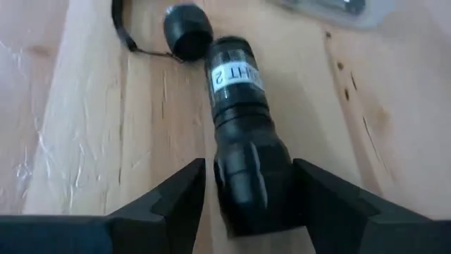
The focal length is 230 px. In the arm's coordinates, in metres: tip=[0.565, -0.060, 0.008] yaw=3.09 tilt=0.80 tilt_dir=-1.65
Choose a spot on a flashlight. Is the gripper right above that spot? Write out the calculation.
Flashlight: pixel (243, 134)
Going straight down, the gripper lands at: (248, 168)
Error right in the picture ≈ -0.004 m
Error up in the picture ≈ 0.011 m
Picture right, in the arm's axes = (cos(yaw), sin(yaw)) = (cos(3.09), sin(3.09)) = (-0.999, 0.052)
Picture up, in the arm's axes = (-sin(yaw), cos(yaw)) = (-0.052, -0.999)
Move = error right * picture right + error up * picture up = -0.004 * (-0.999, 0.052) + 0.011 * (-0.052, -0.999) = (0.003, -0.011) m
Target = tip + move = (0.565, -0.060) + (0.003, -0.011) = (0.568, -0.071) m
Length of the move = sqrt(0.003^2 + (-0.011)^2) = 0.011 m
Lined up (within 0.02 m)? 0.011 < 0.02, so yes
